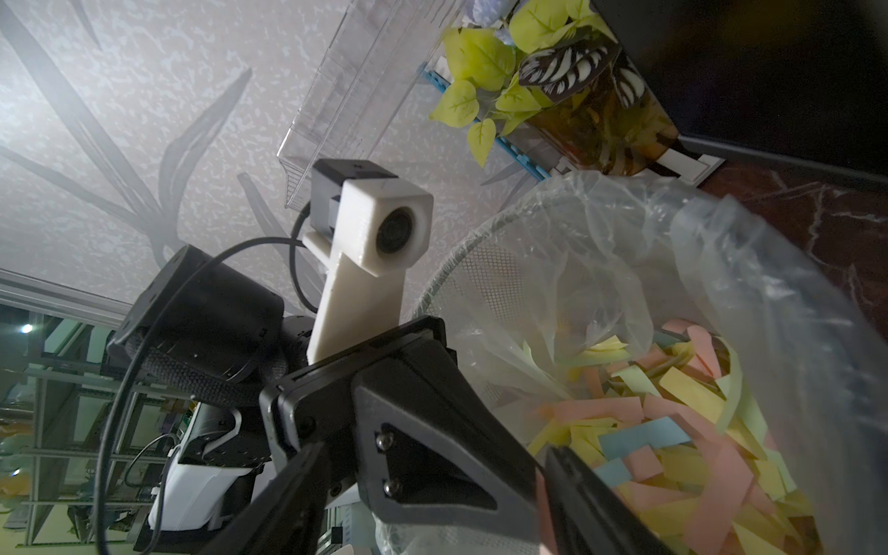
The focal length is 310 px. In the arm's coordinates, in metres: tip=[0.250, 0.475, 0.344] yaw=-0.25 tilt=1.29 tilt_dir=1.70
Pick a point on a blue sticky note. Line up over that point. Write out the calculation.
Blue sticky note: pixel (658, 434)
Spot straight below the gripper: (477, 464)
Error right in the picture ≈ -0.018 m (measured in the arm's xy plane; from this camera angle, the point appears right of the landing spot)
Error up in the picture ≈ 0.045 m
Picture right, in the arm's axes = (cos(yaw), sin(yaw)) = (cos(-0.25), sin(-0.25)) = (0.969, -0.247)
Picture up, in the arm's axes = (-sin(yaw), cos(yaw)) = (0.247, 0.969)
Move = error right · picture right + error up · picture up = -0.018 · (0.969, -0.247) + 0.045 · (0.247, 0.969) = (-0.006, 0.048) m
Goal = tip + move = (0.250, 0.475) + (-0.006, 0.048) = (0.244, 0.523) m
Distance to move = √((-0.006)² + 0.048²) = 0.048 m
Lined up to begin with (within 0.02 m)? 0.048 ≥ 0.02, so no
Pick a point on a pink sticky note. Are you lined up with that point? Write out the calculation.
Pink sticky note: pixel (707, 527)
Spot straight below the gripper: (477, 464)
Error right in the picture ≈ -0.008 m (measured in the arm's xy plane; from this camera angle, the point appears right of the landing spot)
Error up in the picture ≈ -0.012 m
Picture right, in the arm's axes = (cos(yaw), sin(yaw)) = (cos(-0.25), sin(-0.25)) = (0.969, -0.247)
Picture up, in the arm's axes = (-sin(yaw), cos(yaw)) = (0.247, 0.969)
Move = error right · picture right + error up · picture up = -0.008 · (0.969, -0.247) + (-0.012) · (0.247, 0.969) = (-0.011, -0.010) m
Goal = tip + move = (0.250, 0.475) + (-0.011, -0.010) = (0.239, 0.465) m
Distance to move = √((-0.011)² + (-0.010)²) = 0.015 m
Lined up (within 0.02 m)? 0.015 < 0.02, so yes
